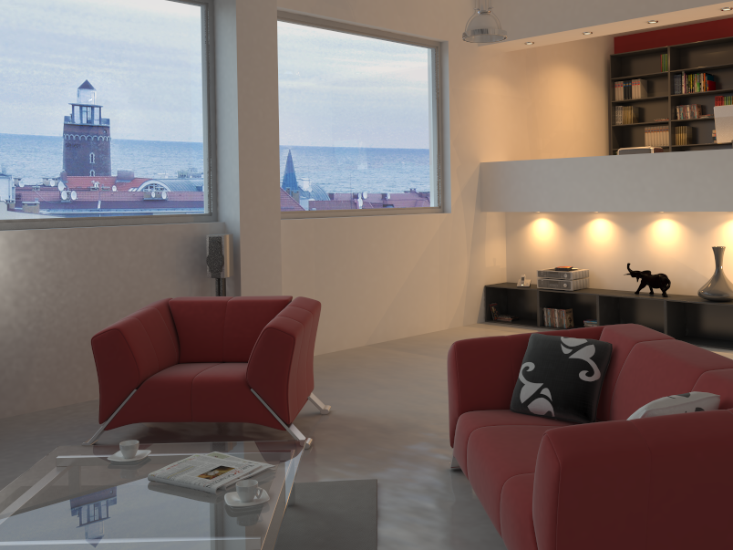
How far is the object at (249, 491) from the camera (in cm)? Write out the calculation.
Edges: (224, 501), (268, 495)
Real size ≈ 15.9 cm
Size in pixels = √((268 - 224)² + (501 - 495)²) = 44 px
Focal length ≈ 810 px
Distance = focal length · real size / size in pixels = 810 · 15.9 / 44 = 292.7 cm
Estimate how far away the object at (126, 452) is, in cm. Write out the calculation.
Edges: (108, 456), (150, 453)
Real size ≈ 17.6 cm
Size in pixels = √((150 - 108)² + (456 - 453)²) = 42 px
Distance = focal length · real size / size in pixels = 810 · 17.6 / 42 = 339.4 cm
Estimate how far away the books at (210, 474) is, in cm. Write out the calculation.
Edges: (147, 478), (273, 466)
Real size ≈ 49.1 cm
Size in pixels = √((273 - 147)² + (478 - 466)²) = 127 px
Distance = focal length · real size / size in pixels = 810 · 49.1 / 127 = 313.2 cm
